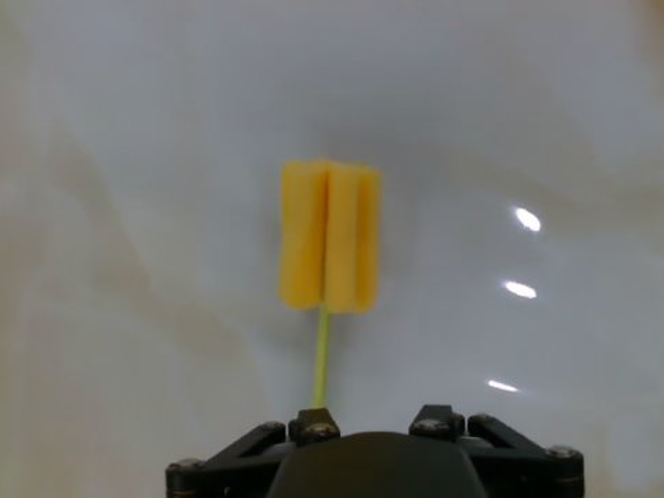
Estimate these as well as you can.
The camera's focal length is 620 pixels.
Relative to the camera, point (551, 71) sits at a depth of 0.34 meters.
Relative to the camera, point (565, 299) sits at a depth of 0.34 meters.
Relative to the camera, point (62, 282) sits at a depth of 0.34 meters.
